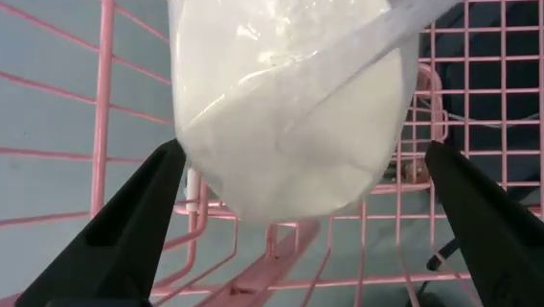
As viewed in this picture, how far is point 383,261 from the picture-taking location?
773mm

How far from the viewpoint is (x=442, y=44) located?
0.69 metres

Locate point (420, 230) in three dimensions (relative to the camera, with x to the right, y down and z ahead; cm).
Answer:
(36.9, 19.1, 76.2)

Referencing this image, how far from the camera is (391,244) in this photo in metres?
0.77

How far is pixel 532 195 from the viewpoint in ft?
2.28

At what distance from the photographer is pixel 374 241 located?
0.78 m

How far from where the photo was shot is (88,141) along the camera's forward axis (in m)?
0.93

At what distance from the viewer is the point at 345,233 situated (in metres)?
0.78

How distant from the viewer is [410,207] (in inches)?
30.34

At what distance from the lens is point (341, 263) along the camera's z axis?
78.2 cm
